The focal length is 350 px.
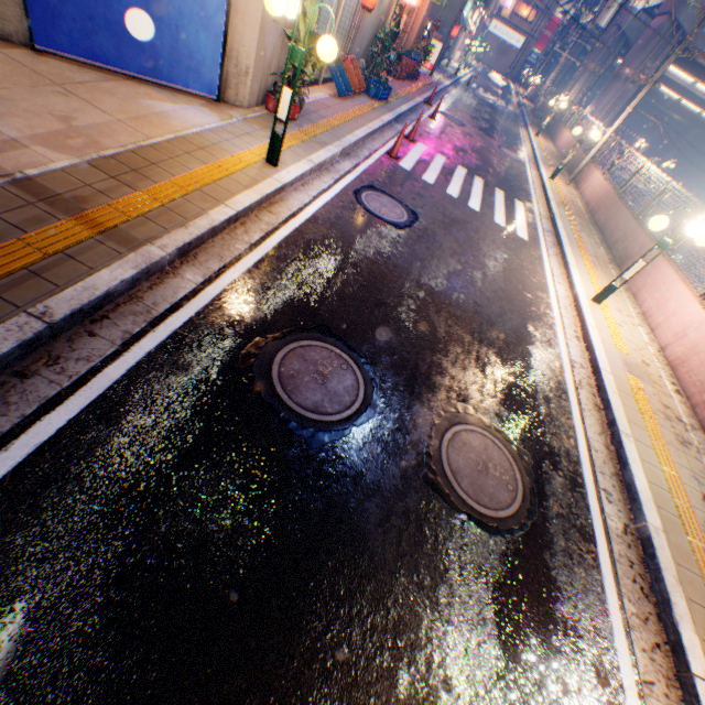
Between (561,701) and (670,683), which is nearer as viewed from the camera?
(561,701)

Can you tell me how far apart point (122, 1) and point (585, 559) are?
31.4 ft

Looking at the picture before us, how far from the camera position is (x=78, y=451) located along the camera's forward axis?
2555 mm

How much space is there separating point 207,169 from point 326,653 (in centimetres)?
587

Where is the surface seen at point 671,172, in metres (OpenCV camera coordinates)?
(52.98, -29.92, 58.56)

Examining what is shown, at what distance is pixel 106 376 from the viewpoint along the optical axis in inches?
117

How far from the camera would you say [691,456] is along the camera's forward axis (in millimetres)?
5410

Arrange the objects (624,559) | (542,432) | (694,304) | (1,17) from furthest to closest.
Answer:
(694,304) > (1,17) > (542,432) > (624,559)

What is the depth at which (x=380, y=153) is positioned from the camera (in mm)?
9461

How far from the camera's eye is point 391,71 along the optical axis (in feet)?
45.3

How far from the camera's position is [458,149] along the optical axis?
44.0 feet

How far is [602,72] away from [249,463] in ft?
158

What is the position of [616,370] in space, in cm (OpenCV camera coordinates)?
(469, 32, 627)

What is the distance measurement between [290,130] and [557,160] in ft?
65.2

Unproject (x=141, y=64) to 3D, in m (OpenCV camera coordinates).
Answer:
(-3.52, -4.81, 5.88)

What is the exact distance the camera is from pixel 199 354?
3.45 metres

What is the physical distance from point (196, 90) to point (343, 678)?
8.54 meters

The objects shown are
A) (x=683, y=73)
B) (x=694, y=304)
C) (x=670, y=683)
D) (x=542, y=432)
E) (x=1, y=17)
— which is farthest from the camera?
(x=683, y=73)

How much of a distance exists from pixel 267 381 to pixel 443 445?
204cm

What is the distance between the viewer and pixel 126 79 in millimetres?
6004

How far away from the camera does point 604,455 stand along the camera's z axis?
491 cm

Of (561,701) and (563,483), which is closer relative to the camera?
(561,701)

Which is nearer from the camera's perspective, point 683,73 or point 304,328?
point 304,328
